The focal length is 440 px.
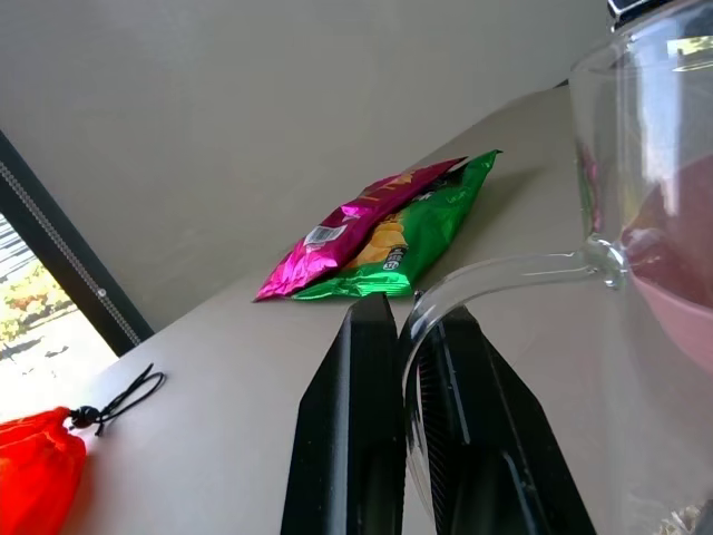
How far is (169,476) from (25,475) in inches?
2.94

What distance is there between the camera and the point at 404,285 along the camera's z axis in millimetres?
337

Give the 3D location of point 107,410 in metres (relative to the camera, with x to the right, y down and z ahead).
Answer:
(-0.215, 0.123, 0.368)

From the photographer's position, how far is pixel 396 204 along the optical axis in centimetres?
42.1

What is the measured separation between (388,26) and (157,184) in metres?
0.508

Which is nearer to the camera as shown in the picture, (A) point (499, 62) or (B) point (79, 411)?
(B) point (79, 411)

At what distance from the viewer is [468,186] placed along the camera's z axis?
1.371 feet

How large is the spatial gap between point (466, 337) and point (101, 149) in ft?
2.943

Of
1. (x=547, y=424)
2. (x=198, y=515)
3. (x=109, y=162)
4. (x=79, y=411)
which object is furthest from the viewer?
(x=109, y=162)

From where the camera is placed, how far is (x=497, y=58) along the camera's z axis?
831 mm

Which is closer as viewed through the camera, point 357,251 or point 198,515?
point 198,515

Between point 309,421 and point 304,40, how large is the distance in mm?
844

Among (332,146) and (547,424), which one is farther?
(332,146)

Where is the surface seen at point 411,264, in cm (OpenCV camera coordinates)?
(4.0, -0.2, 34.7)

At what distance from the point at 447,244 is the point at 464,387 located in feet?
1.068

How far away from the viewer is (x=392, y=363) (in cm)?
6.9

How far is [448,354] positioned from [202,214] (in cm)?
80.7

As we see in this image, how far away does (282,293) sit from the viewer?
43.5 centimetres

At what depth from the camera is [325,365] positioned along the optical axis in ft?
0.234

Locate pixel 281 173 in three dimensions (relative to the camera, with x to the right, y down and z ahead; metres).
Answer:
(-0.147, -0.174, 0.817)

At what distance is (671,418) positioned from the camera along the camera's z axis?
0.148m

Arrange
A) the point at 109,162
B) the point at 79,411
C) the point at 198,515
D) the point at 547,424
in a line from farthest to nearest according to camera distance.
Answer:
the point at 109,162 → the point at 79,411 → the point at 198,515 → the point at 547,424

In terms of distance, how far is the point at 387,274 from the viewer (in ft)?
1.136
